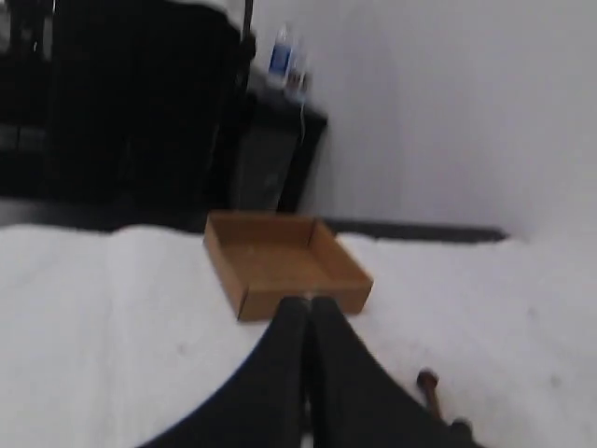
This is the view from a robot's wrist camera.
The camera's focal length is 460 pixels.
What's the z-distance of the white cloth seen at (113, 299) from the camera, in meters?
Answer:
Approx. 0.436 m.
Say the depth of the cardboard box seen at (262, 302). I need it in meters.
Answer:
Approx. 0.455 m.
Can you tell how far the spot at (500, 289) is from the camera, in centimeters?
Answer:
Approx. 69.8 cm.
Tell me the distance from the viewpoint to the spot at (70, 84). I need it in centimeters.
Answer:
Approx. 95.2 cm.
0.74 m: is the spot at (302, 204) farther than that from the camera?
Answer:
Yes.
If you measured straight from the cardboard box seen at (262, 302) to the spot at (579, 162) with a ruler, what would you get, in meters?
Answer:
Approx. 0.613 m.
